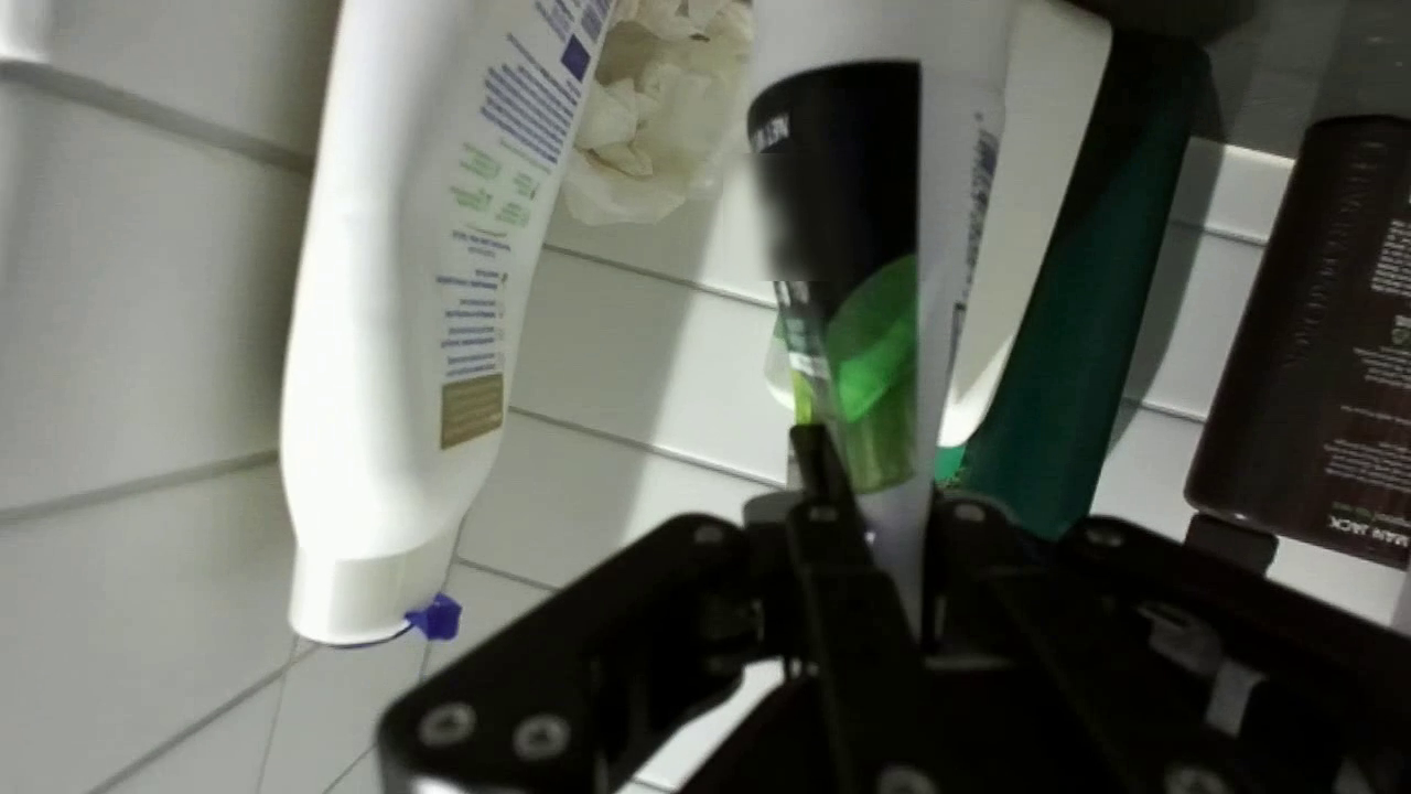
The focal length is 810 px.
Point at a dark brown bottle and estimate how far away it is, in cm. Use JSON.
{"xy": [1312, 352], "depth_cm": 26.5}
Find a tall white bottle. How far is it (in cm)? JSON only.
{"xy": [398, 288], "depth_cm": 17.0}
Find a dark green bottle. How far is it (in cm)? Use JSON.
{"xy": [1092, 320], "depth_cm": 24.5}
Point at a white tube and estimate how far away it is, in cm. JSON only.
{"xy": [963, 165], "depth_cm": 13.4}
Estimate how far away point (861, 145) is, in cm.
13.1
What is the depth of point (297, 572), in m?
0.20
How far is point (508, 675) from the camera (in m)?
0.09
